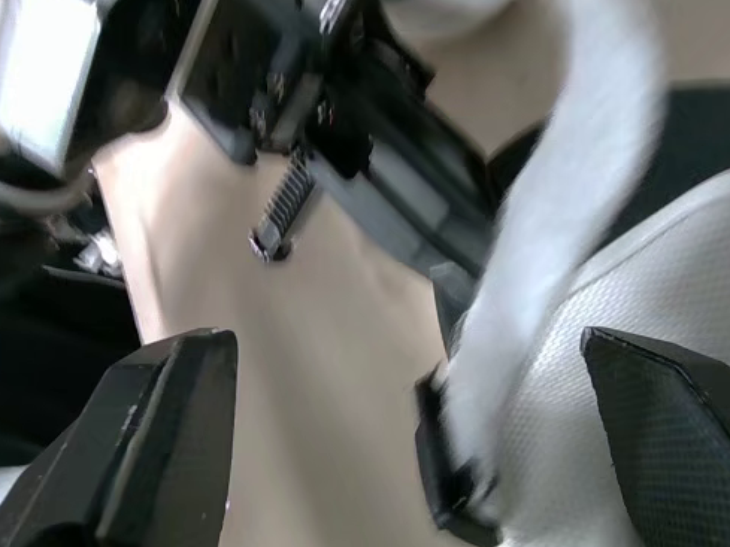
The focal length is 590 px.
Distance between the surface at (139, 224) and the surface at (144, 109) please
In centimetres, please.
24.8

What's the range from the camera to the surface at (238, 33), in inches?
5.1

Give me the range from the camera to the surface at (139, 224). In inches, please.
14.2

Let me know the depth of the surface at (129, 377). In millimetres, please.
72

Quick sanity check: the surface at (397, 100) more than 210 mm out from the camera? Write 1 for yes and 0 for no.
0

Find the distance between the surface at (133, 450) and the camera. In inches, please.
2.3

